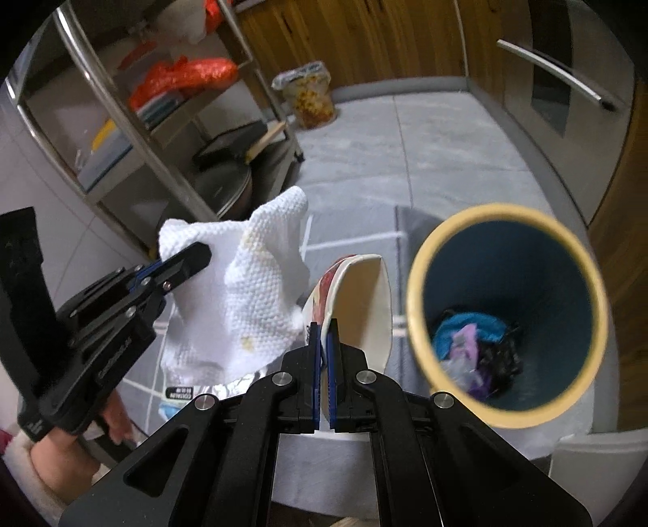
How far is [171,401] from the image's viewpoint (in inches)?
10.45

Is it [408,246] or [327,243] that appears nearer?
[408,246]

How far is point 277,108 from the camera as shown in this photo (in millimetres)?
735

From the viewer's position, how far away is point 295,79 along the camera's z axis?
83.5cm

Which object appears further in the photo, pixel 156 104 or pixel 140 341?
pixel 156 104

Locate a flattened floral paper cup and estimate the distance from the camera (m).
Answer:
(357, 308), 0.163 m

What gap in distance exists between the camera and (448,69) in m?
0.862

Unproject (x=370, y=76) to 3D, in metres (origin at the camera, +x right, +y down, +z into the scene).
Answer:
(0.237, -0.999, 1.004)

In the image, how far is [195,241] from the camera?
0.151 meters

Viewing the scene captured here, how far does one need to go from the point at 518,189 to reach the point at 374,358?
2.378 feet

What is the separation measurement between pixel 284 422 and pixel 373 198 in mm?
698

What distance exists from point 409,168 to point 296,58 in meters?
0.907

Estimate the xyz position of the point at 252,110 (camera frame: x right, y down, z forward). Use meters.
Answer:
(-0.417, -0.908, 1.188)

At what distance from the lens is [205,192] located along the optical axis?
0.576m

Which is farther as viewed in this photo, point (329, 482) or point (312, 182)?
point (312, 182)

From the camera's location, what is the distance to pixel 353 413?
0.067 meters

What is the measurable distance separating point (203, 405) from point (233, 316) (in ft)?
0.363

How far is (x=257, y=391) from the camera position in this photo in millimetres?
71
